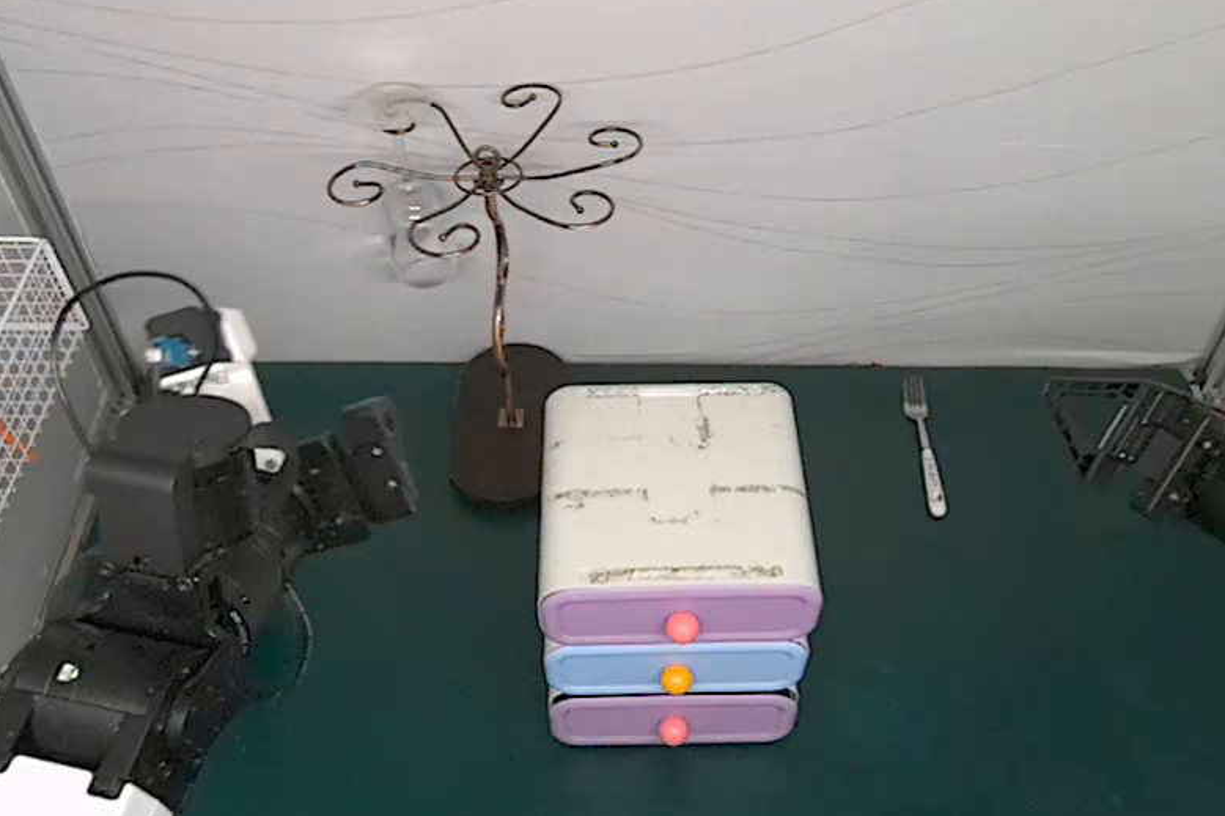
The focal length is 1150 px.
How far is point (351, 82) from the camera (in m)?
1.002
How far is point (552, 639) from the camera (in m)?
0.845
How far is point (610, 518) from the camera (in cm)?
83.3
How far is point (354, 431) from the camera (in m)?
0.626
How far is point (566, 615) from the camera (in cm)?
81.0
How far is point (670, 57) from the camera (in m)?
1.001
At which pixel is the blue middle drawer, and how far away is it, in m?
(570, 668), 0.865 m
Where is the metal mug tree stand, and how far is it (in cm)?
(508, 406), 115.0 cm
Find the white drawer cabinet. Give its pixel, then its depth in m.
(678, 483), 0.848 m
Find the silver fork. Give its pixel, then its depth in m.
(915, 390), 1.214 m
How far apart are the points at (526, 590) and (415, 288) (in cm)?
41.6
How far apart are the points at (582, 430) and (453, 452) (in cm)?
30.8
